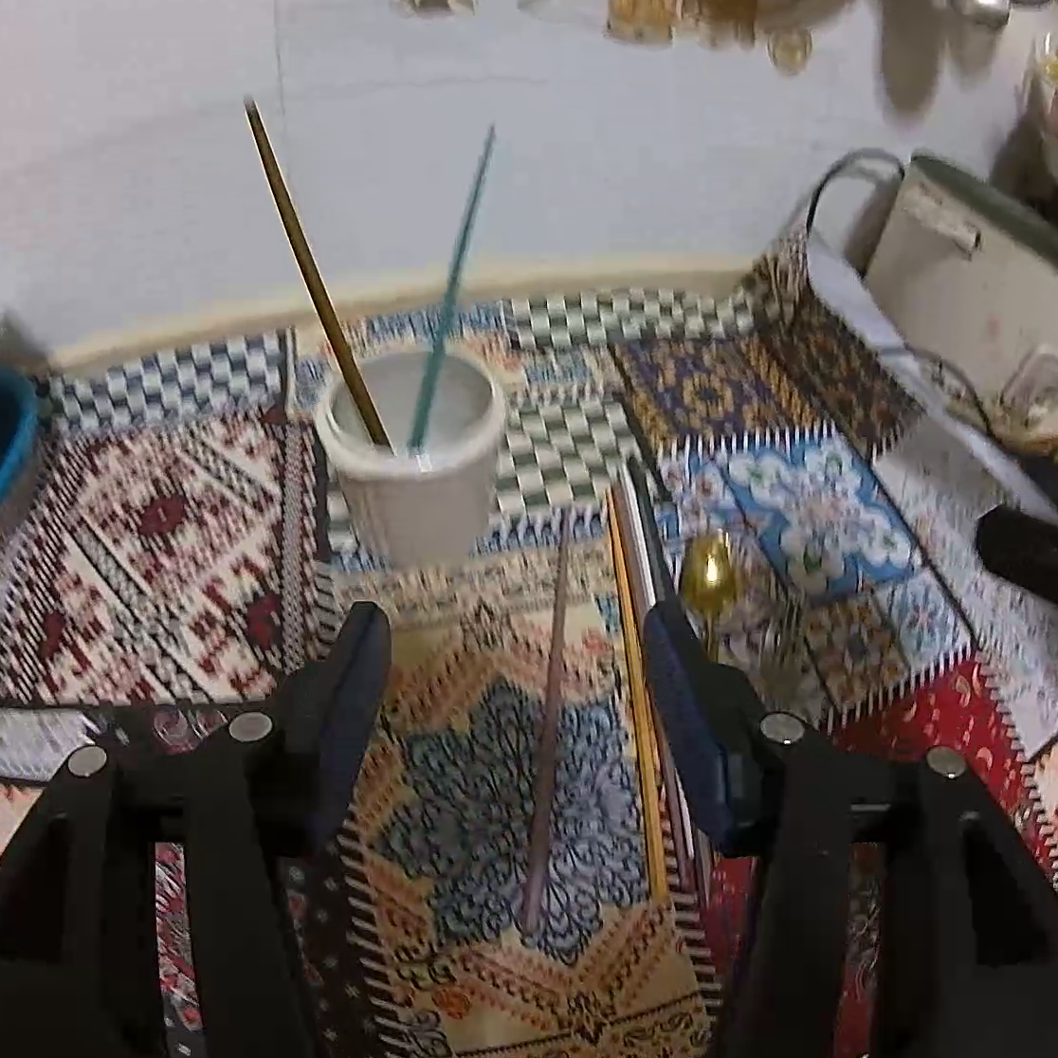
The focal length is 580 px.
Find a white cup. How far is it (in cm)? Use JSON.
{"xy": [419, 505], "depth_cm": 26.8}
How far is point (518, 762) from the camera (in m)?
0.248
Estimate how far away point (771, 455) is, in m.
0.391
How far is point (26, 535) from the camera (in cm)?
29.5
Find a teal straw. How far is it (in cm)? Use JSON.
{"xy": [471, 206], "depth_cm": 39.8}
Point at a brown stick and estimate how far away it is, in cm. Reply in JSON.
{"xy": [540, 839], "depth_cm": 22.3}
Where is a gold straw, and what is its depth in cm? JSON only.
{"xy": [277, 176], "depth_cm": 21.2}
